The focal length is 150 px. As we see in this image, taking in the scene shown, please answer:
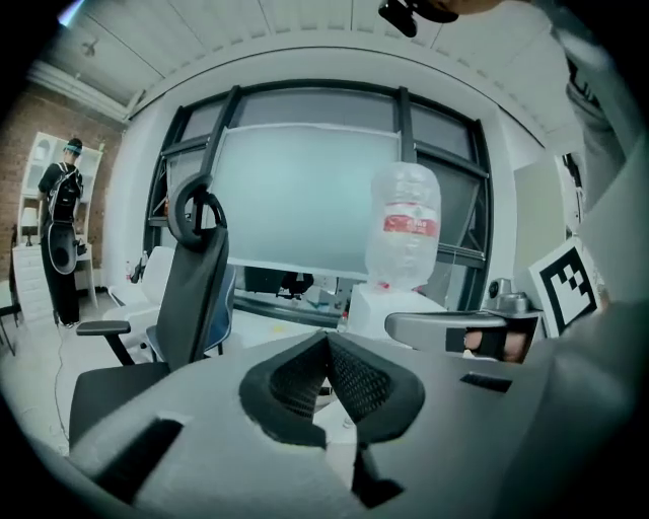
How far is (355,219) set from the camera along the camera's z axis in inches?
44.15

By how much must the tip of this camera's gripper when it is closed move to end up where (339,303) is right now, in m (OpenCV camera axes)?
(0.135, 0.388, 1.297)

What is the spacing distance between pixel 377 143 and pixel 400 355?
1449 millimetres

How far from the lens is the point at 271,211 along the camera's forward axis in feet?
3.785

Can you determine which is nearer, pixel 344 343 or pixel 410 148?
pixel 344 343

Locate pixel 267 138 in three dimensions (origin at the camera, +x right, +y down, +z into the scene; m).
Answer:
(-0.494, -1.036, 1.091)

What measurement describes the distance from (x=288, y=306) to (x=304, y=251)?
0.518 metres

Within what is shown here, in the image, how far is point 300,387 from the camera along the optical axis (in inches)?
2.97

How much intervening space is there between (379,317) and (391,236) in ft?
0.861

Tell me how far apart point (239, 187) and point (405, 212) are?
1.282 m

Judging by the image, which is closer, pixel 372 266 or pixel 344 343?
pixel 344 343

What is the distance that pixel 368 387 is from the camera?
63 mm

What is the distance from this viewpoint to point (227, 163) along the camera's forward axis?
1.128 meters

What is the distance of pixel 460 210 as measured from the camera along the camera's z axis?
42.90 inches

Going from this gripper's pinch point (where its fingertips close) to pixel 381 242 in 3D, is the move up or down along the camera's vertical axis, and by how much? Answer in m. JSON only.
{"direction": "up", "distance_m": 0.102}

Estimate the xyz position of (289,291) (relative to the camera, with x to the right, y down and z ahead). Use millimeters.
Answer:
(-376, 376, 1623)

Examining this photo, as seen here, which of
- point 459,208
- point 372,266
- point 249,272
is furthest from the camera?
point 249,272

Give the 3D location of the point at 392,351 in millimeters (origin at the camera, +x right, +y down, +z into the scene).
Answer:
(40, 55, 76)

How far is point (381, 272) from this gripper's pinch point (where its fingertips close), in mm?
440

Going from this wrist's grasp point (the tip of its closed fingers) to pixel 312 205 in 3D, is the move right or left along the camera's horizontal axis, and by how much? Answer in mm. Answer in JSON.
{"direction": "left", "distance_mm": 93}

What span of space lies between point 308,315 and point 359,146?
1427 millimetres

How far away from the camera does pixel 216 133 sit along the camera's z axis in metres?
1.020

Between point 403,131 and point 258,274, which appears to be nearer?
point 403,131

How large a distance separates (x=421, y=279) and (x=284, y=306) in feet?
3.620

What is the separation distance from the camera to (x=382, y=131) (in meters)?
1.037

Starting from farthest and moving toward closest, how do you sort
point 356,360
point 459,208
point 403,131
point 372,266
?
point 459,208 → point 403,131 → point 372,266 → point 356,360

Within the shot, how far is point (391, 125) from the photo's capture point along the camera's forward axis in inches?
41.30
